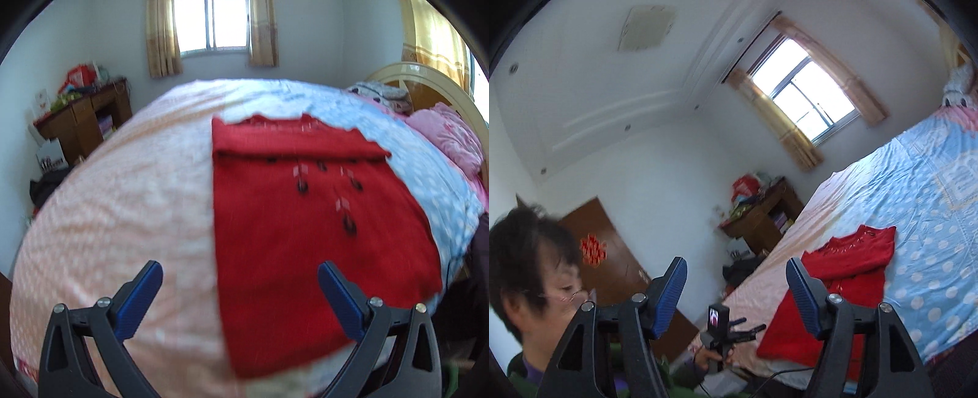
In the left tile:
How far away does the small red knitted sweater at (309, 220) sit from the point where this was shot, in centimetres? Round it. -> Roughly 21cm from the viewpoint.
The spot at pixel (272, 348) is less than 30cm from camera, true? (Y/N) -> Y
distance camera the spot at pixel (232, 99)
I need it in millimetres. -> The depth is 639mm.
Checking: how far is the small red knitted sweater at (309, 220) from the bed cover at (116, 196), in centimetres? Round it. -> They're about 28cm apart.
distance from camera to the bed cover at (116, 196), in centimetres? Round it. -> 24cm or so.
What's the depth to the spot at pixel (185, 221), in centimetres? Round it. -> Roughly 21cm from the viewpoint.
